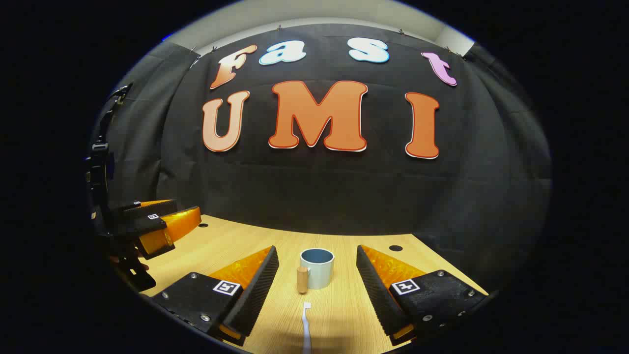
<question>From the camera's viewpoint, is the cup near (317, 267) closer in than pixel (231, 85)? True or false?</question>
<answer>True</answer>
